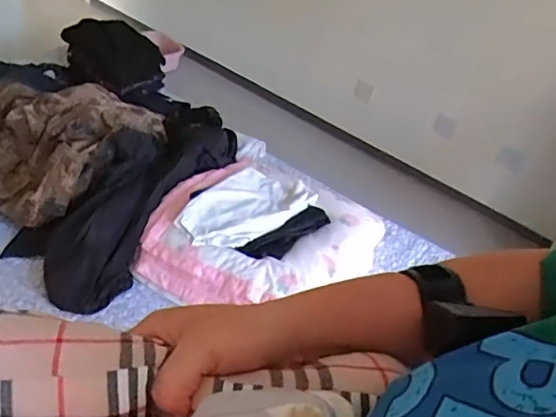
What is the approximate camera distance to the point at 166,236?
125.5 centimetres

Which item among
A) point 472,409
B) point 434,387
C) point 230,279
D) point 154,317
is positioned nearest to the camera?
point 472,409

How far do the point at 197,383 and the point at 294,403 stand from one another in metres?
0.07

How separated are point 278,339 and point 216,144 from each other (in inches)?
49.74

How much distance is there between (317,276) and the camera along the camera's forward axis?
120.7 centimetres

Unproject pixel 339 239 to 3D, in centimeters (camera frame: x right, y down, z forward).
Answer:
(14.6, 7.4, 130.9)

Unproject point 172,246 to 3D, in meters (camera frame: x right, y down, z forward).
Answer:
(-0.241, 0.087, 1.236)

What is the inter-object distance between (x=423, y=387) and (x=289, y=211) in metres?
1.06

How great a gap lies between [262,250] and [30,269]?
563mm

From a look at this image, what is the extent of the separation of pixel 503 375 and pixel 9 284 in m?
1.20

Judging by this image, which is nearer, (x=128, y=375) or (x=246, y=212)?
(x=128, y=375)

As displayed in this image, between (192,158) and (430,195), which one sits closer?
(192,158)

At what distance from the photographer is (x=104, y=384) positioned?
299 mm

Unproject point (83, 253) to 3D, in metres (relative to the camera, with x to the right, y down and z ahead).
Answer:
(-0.432, 0.099, 1.192)

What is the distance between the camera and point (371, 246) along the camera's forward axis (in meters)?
1.46

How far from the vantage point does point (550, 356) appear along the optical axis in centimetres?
24.7

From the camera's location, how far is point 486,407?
0.24m

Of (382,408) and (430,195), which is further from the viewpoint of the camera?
(430,195)

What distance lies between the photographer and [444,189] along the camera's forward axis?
2.67 m

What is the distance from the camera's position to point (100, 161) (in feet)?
4.68

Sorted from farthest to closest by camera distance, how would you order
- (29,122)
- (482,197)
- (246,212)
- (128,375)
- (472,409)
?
(482,197) > (29,122) > (246,212) > (128,375) > (472,409)

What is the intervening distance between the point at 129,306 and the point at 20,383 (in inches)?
37.96

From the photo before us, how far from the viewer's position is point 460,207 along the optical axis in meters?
2.70
